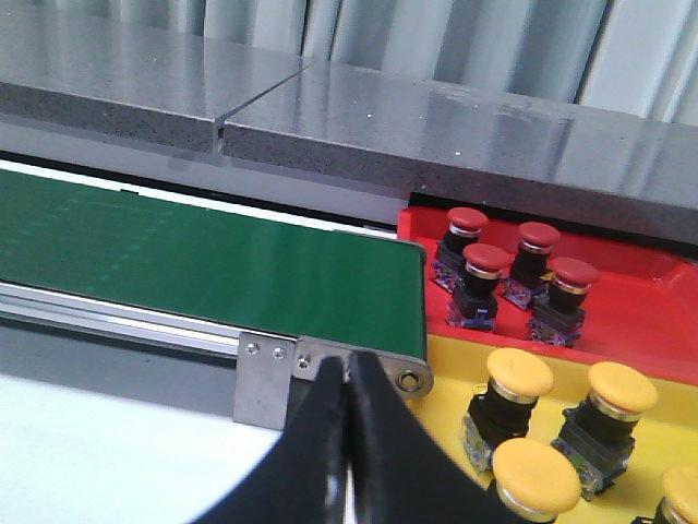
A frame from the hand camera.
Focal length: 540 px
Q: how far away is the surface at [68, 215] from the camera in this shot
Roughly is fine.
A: about 40 centimetres
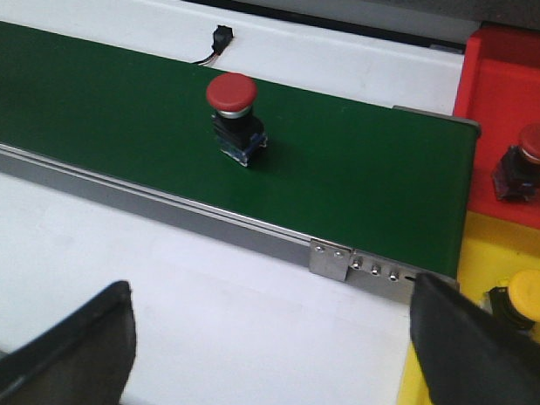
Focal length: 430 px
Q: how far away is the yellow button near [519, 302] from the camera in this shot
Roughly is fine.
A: about 30 centimetres
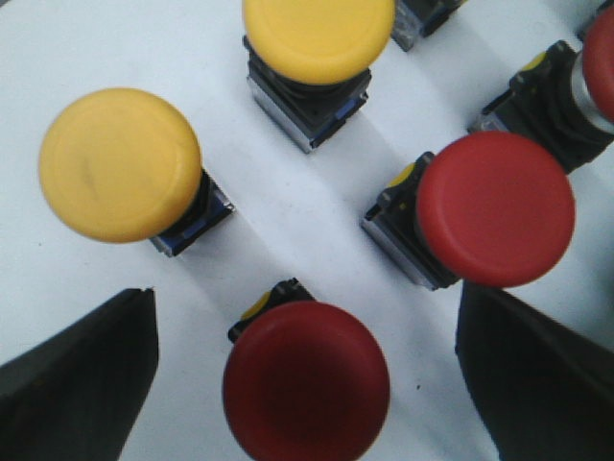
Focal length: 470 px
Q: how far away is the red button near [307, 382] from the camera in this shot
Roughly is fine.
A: about 11 centimetres
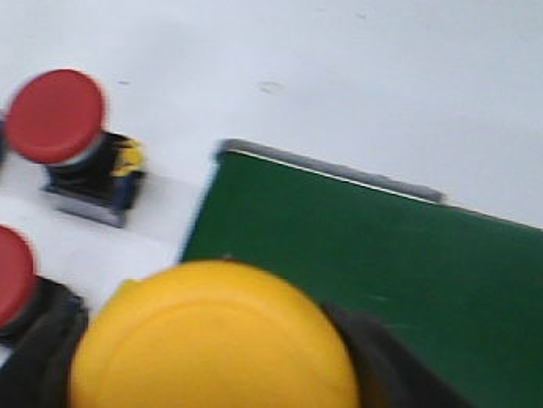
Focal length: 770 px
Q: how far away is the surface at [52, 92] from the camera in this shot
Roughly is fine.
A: about 28 centimetres
